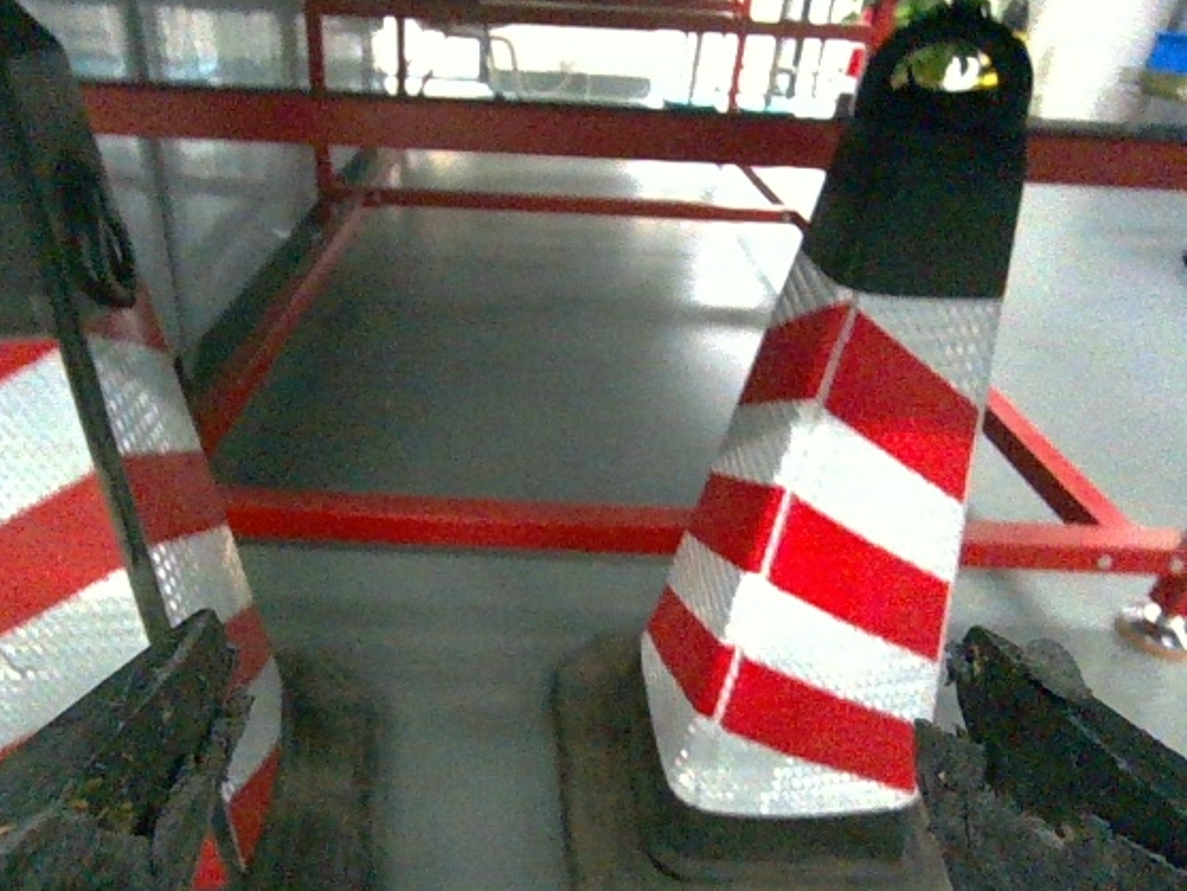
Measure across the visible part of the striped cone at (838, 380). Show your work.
Physical size ≈ 53.3 cm
Edge pixels: (763, 815), (898, 36)
Apparent size = √((898 - 763)² + (815 - 36)²) = 791 px
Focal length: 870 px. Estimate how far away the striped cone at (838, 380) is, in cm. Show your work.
Depth = focal length × physical size / apparent size = 870 × 53.3 / 791 = 58.6 cm
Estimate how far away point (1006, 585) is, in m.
1.072
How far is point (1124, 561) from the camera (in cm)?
91.7
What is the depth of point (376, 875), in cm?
69.4
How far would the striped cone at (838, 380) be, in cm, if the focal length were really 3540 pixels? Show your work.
Depth = focal length × physical size / apparent size = 3540 × 53.3 / 791 = 238.5 cm
